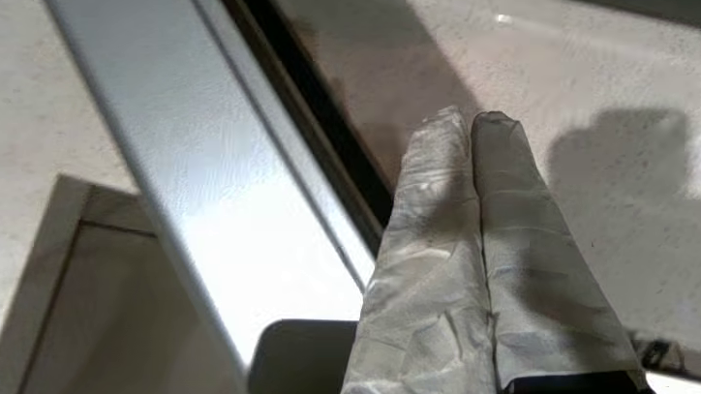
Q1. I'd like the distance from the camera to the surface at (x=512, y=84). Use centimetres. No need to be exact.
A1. I'd say 42cm.

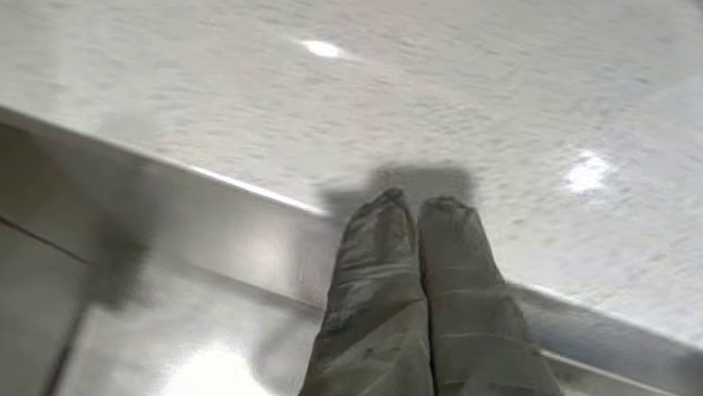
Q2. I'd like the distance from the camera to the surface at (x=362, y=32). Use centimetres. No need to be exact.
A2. I'd say 40cm.

